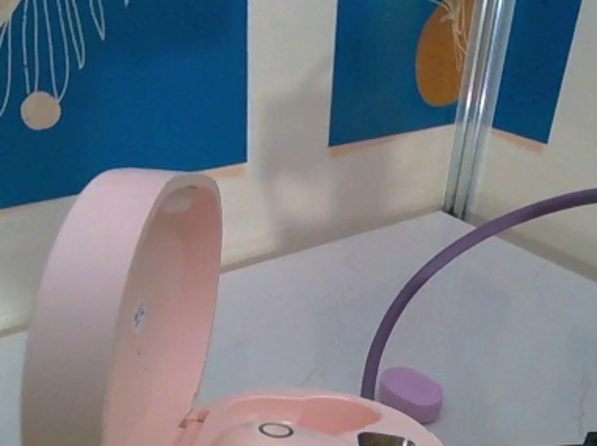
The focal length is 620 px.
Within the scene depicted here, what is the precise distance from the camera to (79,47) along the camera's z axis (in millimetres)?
590

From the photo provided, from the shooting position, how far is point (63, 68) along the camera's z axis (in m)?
0.587

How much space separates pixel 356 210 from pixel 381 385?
0.395m

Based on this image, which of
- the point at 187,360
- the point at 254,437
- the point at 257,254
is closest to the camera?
the point at 254,437

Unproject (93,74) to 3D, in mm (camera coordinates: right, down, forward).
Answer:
(-197, -141, 606)

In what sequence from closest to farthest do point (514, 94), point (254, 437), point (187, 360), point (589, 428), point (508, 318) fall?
point (254, 437), point (187, 360), point (589, 428), point (508, 318), point (514, 94)

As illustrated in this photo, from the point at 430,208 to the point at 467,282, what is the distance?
0.839ft

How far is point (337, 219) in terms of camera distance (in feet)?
2.878

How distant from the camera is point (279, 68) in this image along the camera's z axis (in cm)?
73.3

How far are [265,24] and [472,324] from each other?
403 mm

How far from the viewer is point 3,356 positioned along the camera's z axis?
58.5 centimetres

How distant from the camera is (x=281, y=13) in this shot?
70.8 centimetres

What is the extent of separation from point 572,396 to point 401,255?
0.307 metres

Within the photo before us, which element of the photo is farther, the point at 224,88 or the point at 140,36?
the point at 224,88

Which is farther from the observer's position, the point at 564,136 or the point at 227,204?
the point at 564,136

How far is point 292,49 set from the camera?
2.403 ft

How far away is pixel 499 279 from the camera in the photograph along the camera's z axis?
77.1cm

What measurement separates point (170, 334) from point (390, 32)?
0.781 m

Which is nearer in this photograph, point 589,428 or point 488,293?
point 589,428

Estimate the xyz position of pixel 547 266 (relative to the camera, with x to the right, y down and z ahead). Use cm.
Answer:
(33.0, 5.9, 80.9)

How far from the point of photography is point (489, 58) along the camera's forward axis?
91.1 cm

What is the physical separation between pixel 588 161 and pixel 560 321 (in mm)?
263

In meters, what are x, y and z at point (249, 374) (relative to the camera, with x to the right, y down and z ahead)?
(-0.046, 0.145, 0.576)
